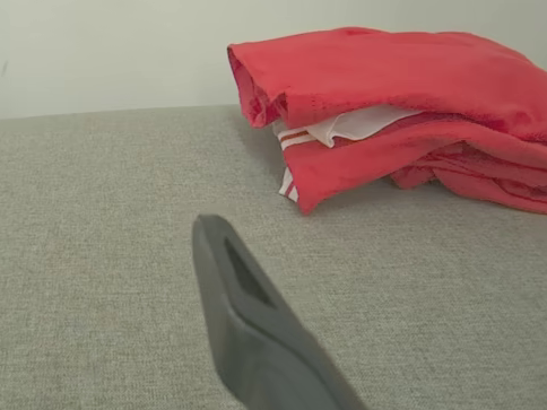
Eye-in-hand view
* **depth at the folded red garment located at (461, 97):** 32.5 centimeters.
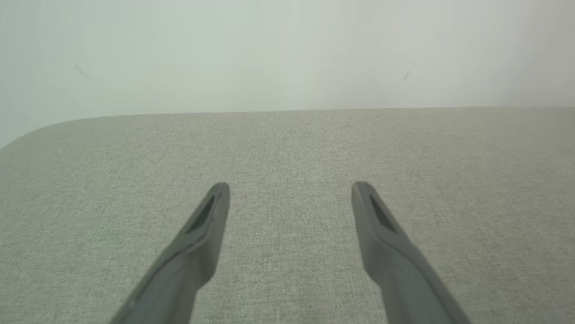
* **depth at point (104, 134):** 37.8 centimeters.
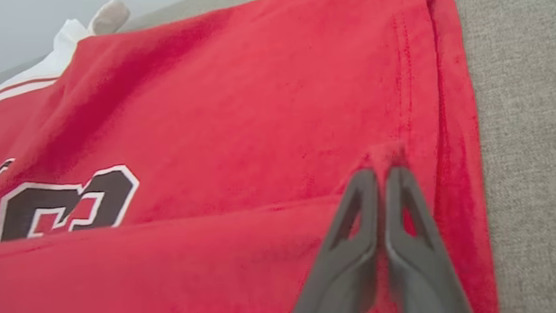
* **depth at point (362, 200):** 9.2 centimeters.
